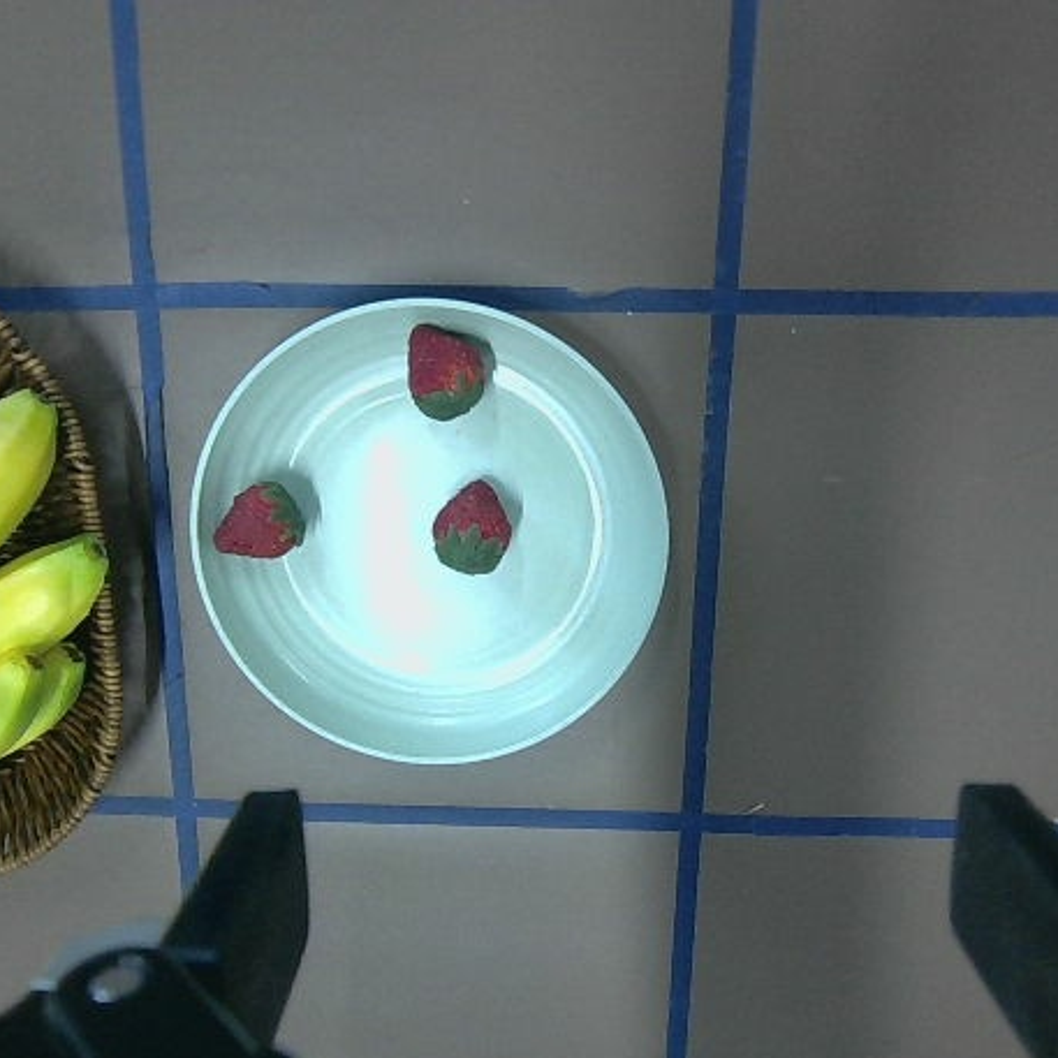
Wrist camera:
Q: If a label said the strawberries is longer than the plate @ (390, 637), would the label be inaccurate? Answer in JSON.
A: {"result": "yes"}
Q: Which word should not go in the gap of 'in real life, the plate @ (390, 637) is ___ than the strawberries', smaller or bigger? Answer in JSON.
A: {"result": "smaller"}
